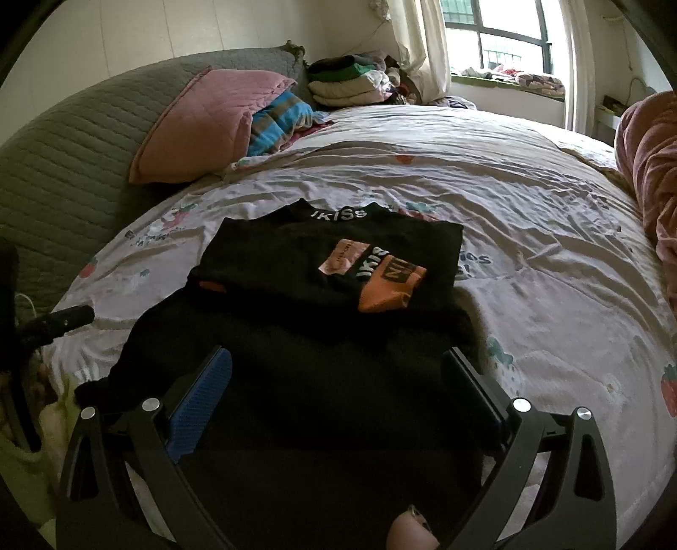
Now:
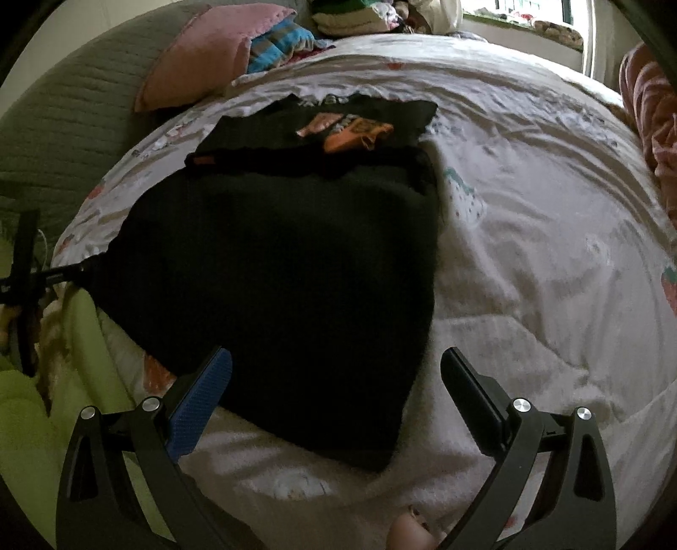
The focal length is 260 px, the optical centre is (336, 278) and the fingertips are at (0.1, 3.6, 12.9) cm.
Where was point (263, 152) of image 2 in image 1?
[284, 300]
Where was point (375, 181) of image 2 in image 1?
[419, 359]
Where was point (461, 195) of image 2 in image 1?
[502, 369]
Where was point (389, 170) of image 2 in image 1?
[430, 338]
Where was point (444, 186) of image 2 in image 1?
[486, 359]
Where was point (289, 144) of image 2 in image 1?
[314, 292]
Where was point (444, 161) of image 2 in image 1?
[482, 322]
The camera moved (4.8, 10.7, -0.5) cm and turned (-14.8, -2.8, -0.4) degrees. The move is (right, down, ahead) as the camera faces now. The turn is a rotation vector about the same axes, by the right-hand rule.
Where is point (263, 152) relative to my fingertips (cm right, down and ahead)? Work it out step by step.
Match in image 1: (284, 300)
Lens distortion: too large to triangulate
Estimated depth ≈ 28.7 cm
Right of the camera ≈ -9.1 cm
Down from the camera ≈ -15.5 cm
From the fingertips = (right, down, depth) - fingertips = (-9.1, -15.5, 28.7) - (0.1, 3.6, 12.9) = (-9.2, -19.1, 15.8) cm
Between the fingers? no
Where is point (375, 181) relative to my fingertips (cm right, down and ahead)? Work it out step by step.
Match in image 1: (419, 359)
Lens distortion: too large to triangulate
Estimated depth ≈ 22.9 cm
Right of the camera ≈ 3.7 cm
Down from the camera ≈ -9.0 cm
From the fingertips = (right, down, depth) - fingertips = (3.7, -9.0, 22.9) - (0.1, 3.6, 12.9) = (3.6, -12.6, 10.0) cm
Between the fingers? no
